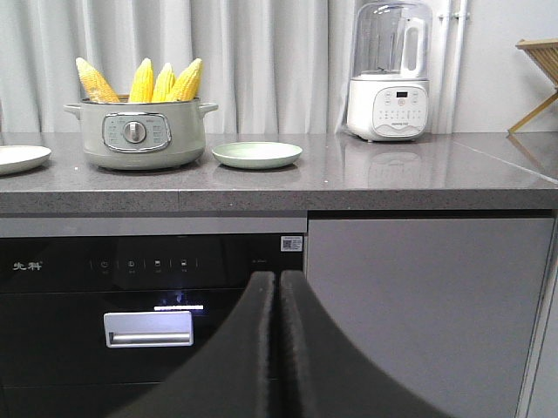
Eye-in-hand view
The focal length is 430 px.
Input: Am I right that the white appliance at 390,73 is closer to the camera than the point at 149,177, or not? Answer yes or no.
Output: No.
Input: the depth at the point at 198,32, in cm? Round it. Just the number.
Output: 126
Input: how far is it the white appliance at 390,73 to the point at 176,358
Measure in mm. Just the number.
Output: 880
